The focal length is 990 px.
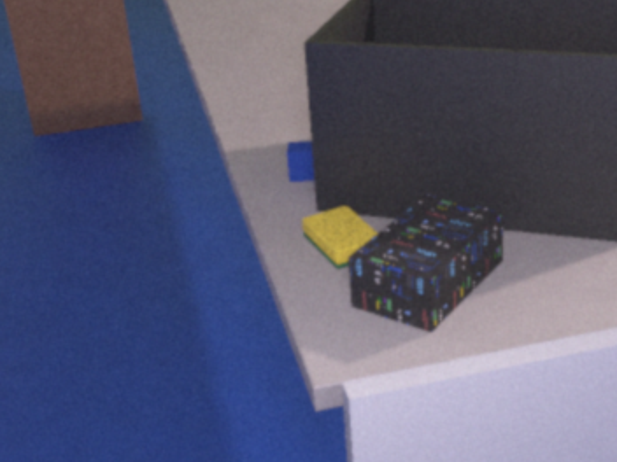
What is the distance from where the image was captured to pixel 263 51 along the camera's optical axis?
1.809m

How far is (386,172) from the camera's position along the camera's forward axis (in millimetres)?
1182

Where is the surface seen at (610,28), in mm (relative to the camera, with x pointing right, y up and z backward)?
(388, 260, -1259)

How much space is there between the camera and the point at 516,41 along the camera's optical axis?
1309 millimetres

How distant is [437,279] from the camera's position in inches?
38.31

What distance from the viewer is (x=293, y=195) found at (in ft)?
4.222

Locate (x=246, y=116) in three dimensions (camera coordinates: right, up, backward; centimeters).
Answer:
(-9.7, 17.9, -153.8)

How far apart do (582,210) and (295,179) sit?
0.388m

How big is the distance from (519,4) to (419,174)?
0.294m

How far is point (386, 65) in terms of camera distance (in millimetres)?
1116

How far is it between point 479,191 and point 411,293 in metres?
0.222

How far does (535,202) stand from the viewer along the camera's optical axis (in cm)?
113.4

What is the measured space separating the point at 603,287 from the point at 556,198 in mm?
130

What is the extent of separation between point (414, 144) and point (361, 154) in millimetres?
68

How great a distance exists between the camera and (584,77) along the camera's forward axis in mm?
1045

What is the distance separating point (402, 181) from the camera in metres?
1.181

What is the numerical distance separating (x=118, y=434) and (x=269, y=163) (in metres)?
0.719

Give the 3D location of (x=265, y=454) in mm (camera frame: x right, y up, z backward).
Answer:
(-76, -397, -1755)
